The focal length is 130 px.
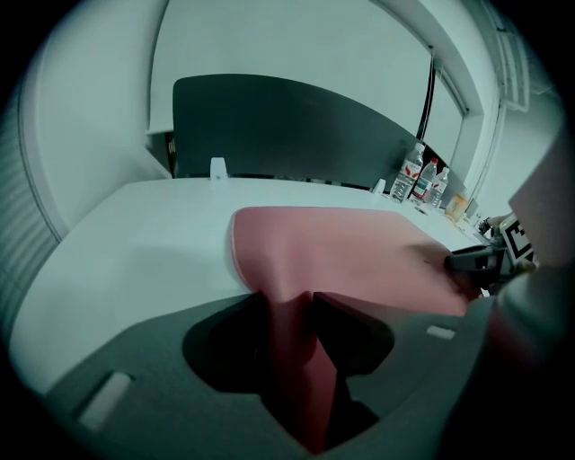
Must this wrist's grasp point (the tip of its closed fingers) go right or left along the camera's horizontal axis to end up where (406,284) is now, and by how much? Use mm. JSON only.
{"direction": "right", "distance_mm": 137}

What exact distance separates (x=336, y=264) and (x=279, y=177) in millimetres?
309

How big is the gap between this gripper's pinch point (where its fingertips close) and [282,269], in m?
0.023

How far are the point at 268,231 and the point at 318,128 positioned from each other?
1.003ft

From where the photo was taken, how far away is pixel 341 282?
0.125 m

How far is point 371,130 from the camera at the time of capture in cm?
30.5

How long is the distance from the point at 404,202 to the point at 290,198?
20.17 inches

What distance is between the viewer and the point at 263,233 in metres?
0.152

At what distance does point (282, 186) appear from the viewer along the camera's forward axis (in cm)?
34.1

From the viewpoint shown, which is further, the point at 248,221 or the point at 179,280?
the point at 248,221

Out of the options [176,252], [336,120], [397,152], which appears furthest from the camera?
[397,152]

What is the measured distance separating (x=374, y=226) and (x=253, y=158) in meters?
0.309

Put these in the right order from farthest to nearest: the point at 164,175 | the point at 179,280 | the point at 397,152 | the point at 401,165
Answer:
the point at 164,175
the point at 401,165
the point at 397,152
the point at 179,280

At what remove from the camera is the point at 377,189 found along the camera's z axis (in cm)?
43.3

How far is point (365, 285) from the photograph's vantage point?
0.409 feet

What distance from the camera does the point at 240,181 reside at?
13.06 inches

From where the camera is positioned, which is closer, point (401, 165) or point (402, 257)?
point (402, 257)

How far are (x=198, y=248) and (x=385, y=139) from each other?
0.545 meters

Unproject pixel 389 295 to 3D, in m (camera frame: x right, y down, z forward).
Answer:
(0.112, 0.075, 0.119)

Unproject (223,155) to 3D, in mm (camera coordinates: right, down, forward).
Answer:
(-158, -178, 298)

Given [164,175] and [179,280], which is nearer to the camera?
[179,280]

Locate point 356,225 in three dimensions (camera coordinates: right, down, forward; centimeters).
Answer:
(10.3, -0.3, 18.9)

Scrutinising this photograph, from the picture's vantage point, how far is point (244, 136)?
27.8 cm

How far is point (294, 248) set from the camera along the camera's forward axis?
0.468 feet

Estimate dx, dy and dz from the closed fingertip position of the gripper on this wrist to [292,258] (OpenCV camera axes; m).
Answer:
(-0.002, -0.022, 0.025)

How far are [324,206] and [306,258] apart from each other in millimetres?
179
